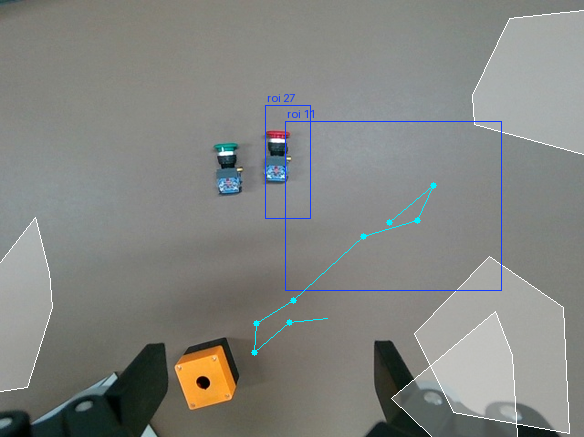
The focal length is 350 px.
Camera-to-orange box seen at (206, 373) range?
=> The depth is 0.545 m.
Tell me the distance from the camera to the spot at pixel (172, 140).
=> About 0.569 m.
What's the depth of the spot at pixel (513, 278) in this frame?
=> I'd say 0.567 m.
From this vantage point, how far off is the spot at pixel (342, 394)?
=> I'd estimate 0.605 m.
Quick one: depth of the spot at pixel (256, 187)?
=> 0.572 m from the camera.
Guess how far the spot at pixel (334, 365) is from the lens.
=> 0.600 m, roughly.
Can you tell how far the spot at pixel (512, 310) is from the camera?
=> It's 0.573 m away.
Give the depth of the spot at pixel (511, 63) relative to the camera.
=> Around 0.531 m.
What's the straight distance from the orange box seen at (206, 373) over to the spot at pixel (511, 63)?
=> About 0.667 m, straight-line.
